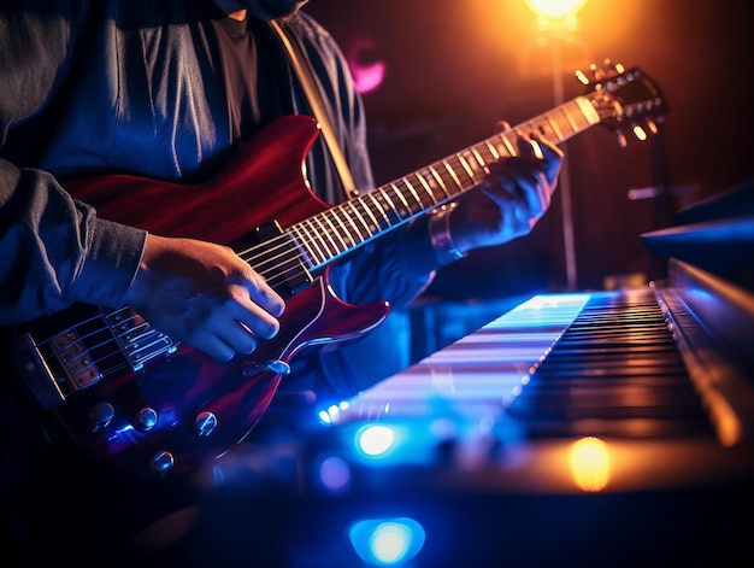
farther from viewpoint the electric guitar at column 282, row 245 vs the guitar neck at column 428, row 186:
the guitar neck
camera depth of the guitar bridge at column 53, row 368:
0.88 m
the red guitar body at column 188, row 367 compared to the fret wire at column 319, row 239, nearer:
the red guitar body
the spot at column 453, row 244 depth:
1.36 m
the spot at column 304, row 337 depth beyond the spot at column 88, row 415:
0.19 m
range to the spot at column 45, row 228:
0.89 m
